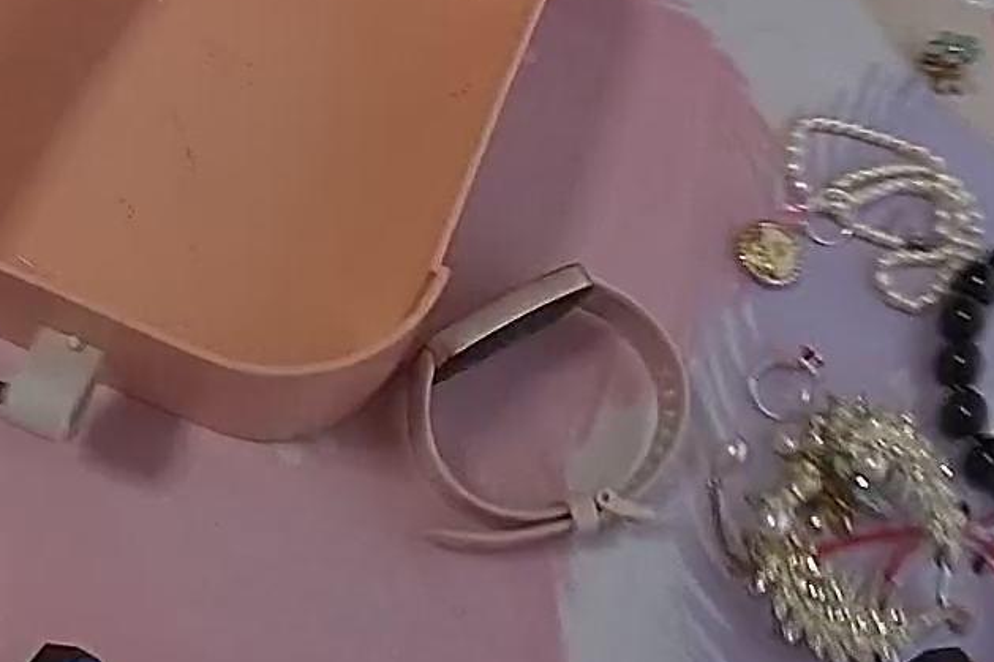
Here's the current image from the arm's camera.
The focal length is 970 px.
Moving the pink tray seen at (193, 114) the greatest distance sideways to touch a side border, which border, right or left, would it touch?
Right.
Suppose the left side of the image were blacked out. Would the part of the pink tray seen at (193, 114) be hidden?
Yes.
